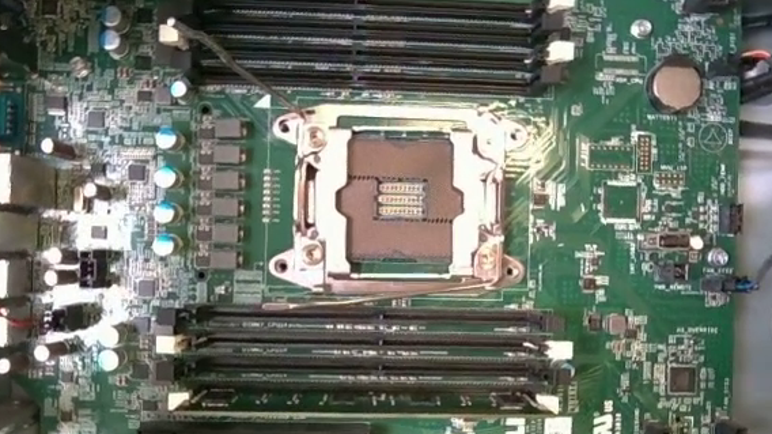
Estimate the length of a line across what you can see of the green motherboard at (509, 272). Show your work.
True size: about 25.6 cm
Edge pixels: (114, 269), (732, 274)
Size in pixels = sqrt((732 - 114)^2 + (274 - 269)^2) = 618 px
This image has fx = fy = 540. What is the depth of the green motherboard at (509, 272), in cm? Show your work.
Depth = focal length * true size / size in pixels = 540 * 25.6 / 618 = 22.4 cm
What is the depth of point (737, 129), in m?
0.225
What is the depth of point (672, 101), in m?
0.218
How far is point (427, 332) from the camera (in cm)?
21.8
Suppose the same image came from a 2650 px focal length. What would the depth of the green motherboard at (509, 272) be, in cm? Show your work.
Depth = focal length * true size / size in pixels = 2650 * 25.6 / 618 = 109.8 cm
